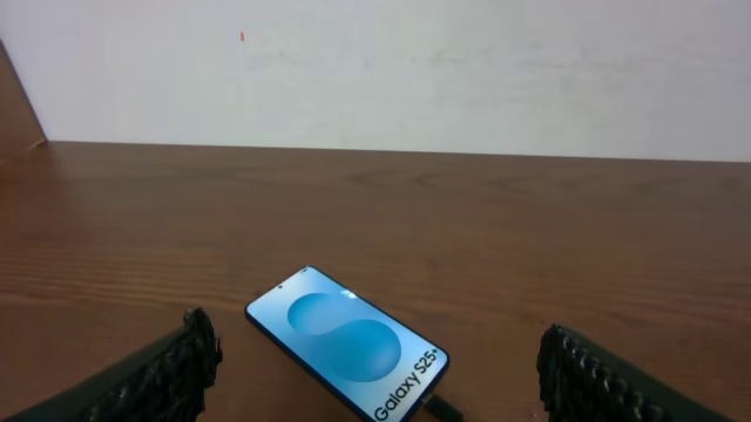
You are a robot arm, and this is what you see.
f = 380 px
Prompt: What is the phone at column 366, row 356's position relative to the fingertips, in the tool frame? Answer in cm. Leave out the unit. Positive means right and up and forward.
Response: [-0.8, -14.3, +12.9]

